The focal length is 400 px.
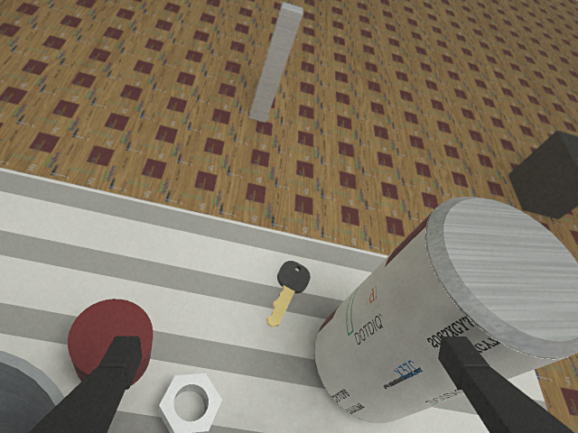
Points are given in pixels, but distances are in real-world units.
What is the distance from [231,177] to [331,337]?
4.171 ft

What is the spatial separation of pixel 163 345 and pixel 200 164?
127.6 centimetres

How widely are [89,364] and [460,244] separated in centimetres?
15.9

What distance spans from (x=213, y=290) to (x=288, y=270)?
0.051m

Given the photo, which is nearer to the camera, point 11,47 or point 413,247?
point 413,247

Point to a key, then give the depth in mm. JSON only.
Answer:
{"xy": [290, 287], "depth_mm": 253}

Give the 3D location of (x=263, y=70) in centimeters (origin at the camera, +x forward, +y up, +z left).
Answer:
(149.1, 54.2, 9.9)

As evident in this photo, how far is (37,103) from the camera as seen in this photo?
1367 millimetres

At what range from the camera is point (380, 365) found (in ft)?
0.583

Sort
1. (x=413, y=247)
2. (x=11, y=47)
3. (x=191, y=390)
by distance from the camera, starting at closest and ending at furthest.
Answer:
(x=413, y=247), (x=191, y=390), (x=11, y=47)

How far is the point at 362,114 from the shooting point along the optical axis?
1936 mm

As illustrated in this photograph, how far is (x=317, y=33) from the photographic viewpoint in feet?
7.477

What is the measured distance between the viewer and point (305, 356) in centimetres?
23.3

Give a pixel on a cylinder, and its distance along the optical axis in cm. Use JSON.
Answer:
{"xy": [102, 330], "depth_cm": 18.0}

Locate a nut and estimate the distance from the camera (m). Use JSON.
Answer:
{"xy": [197, 387], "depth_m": 0.195}

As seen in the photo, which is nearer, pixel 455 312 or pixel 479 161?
pixel 455 312

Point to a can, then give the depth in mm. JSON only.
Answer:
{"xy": [453, 292], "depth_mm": 137}

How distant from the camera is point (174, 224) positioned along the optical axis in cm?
25.8

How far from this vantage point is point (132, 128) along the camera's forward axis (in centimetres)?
143.5

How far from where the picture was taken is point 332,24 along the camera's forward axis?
2.400 metres

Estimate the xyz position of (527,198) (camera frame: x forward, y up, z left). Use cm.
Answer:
(184.2, 8.1, -104.0)
